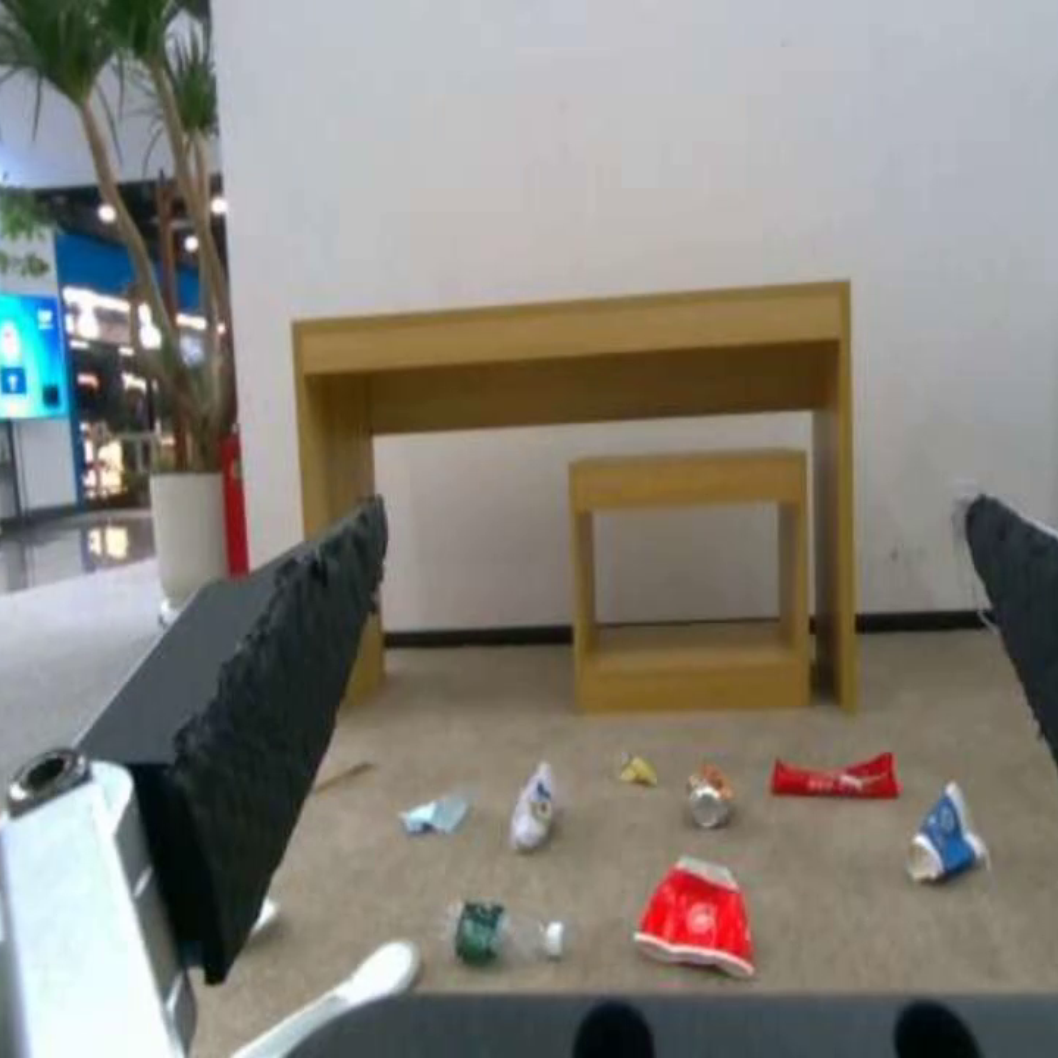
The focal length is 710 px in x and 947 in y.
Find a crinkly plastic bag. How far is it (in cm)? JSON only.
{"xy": [692, 923], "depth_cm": 91.8}
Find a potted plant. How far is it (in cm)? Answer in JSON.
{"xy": [105, 49], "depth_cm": 235.0}
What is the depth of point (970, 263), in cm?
212.5
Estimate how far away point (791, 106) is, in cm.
211.9
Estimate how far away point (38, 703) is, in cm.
201.0
